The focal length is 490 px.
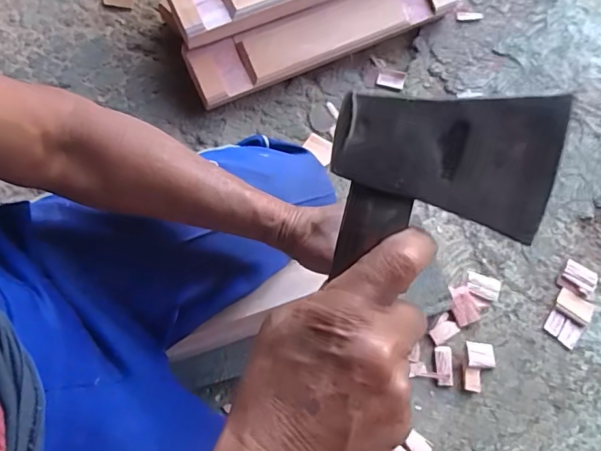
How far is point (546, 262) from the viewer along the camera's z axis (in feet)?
2.665

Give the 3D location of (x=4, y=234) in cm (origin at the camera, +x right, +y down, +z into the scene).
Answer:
(-27.0, 0.8, 42.5)

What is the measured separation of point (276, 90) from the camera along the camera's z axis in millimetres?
882

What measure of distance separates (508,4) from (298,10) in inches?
17.29

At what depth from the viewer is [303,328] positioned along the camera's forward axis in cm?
24.9

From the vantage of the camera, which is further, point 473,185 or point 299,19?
point 299,19

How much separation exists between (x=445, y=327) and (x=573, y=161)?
377 millimetres

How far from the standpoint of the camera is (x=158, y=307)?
0.495 metres

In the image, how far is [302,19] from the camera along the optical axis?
33.00 inches

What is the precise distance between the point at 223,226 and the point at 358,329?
0.740 feet

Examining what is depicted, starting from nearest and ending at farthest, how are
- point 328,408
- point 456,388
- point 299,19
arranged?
1. point 328,408
2. point 456,388
3. point 299,19

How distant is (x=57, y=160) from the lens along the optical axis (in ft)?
1.211

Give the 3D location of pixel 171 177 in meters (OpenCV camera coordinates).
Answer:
(-0.111, -0.041, 0.408)

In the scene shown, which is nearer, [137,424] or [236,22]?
[137,424]

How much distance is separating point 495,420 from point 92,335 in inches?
22.61

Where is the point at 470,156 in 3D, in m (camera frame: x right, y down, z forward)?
(0.086, -0.036, 0.258)

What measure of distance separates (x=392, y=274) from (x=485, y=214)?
65 millimetres

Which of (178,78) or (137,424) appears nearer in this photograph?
(137,424)

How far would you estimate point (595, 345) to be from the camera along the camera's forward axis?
30.53 inches

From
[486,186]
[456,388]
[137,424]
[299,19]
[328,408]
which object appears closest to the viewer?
[328,408]

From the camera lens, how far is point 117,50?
0.873 m

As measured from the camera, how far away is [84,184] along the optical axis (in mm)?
389

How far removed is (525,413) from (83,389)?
2.022ft
